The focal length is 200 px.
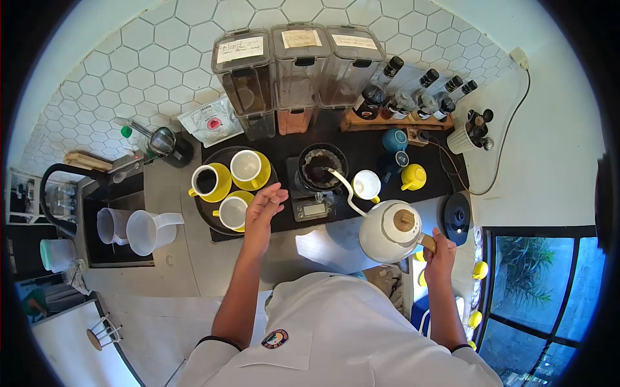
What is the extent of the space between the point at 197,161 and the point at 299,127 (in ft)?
1.185

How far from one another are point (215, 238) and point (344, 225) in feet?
1.364

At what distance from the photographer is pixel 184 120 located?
1.355 feet

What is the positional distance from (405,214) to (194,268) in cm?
62.2

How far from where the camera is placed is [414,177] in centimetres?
60.9

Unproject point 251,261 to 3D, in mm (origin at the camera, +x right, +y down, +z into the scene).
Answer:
(-106, 110, 351)

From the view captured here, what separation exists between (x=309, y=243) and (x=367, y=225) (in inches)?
9.33

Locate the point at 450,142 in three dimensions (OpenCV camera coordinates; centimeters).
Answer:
(61.6, -26.3, 66.3)

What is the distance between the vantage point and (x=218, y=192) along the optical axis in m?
0.560

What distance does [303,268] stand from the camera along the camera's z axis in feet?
1.978

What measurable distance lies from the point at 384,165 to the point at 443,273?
1.445 feet

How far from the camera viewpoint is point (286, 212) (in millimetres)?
602

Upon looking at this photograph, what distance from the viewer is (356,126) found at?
2.050ft

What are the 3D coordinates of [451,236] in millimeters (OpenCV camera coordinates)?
(585, 134, 644)

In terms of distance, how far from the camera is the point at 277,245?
60.7 cm

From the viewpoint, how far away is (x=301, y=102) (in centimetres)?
44.2

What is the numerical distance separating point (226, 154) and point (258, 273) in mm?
340

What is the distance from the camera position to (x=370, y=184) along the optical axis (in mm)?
606
